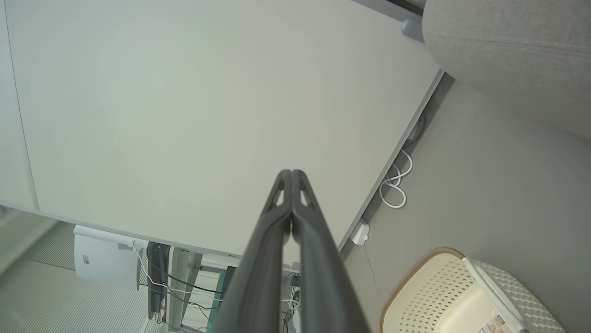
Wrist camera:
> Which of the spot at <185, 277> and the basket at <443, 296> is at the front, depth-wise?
the basket at <443, 296>
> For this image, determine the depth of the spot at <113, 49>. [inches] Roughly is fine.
22 in
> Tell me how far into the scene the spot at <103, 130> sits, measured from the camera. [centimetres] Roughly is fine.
67 cm
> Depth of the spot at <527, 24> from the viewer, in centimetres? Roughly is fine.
17 cm
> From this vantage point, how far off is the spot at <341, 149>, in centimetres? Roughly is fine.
74 cm
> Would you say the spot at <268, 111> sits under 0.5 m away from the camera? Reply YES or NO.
NO
